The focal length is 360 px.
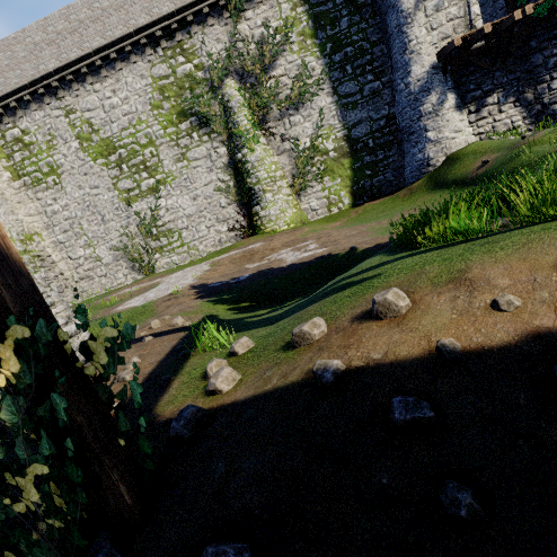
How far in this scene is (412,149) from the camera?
20.5m

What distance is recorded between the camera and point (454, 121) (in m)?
19.1

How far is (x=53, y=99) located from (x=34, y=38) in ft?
10.2

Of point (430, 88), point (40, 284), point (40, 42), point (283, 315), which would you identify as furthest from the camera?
point (40, 42)

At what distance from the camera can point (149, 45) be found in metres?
22.1

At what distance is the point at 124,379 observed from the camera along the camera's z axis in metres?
5.09

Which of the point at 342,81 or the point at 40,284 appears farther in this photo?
the point at 342,81

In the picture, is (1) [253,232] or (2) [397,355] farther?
(1) [253,232]

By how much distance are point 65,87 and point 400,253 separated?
25.5 meters

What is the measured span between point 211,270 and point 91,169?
12.6 metres

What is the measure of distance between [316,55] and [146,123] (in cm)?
1101

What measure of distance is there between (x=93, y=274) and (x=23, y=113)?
1062 centimetres

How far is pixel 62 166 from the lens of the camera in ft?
77.9

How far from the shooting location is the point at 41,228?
24.5 metres

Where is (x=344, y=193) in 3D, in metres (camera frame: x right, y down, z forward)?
(4.23, -5.39, 23.44)

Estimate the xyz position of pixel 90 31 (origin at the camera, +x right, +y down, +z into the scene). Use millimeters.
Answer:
(-10750, -14123, 21632)

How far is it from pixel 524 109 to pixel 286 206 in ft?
44.3

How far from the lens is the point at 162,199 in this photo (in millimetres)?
23934

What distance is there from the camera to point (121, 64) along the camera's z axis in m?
22.3

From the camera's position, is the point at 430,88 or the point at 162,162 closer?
the point at 430,88

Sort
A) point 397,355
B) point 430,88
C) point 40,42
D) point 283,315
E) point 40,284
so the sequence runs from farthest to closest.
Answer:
point 40,42, point 430,88, point 40,284, point 283,315, point 397,355

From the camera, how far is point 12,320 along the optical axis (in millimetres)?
1709

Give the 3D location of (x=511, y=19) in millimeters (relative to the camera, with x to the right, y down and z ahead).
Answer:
(10457, -11558, 16888)
